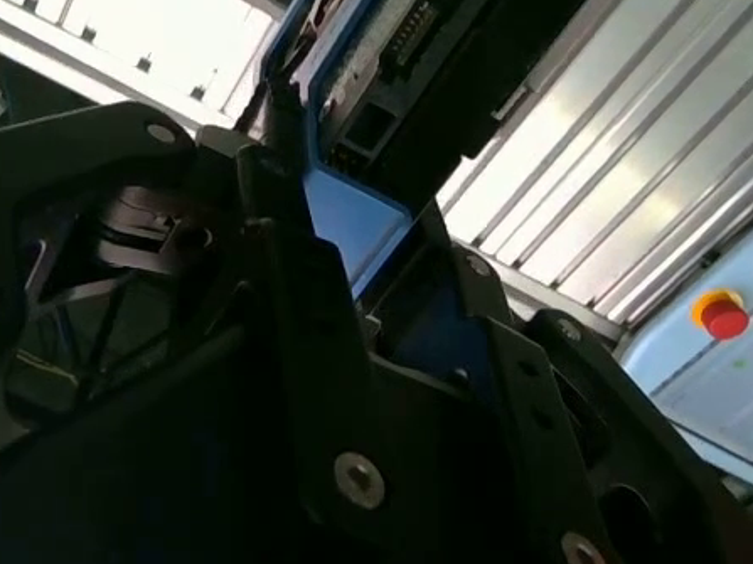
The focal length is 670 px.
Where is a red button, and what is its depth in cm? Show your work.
Location: (726, 319)
Edges: (708, 303), (739, 334)
Size in the image = √((739 − 708)² + (334 − 303)²) = 44 px
Real size ≈ 3.0 cm
Distance = focal length × real size ÷ size in the image = 670 × 3.0 ÷ 44 = 45.7 cm
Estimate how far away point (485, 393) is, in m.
0.092
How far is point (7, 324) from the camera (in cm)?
6.5
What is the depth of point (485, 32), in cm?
10.6
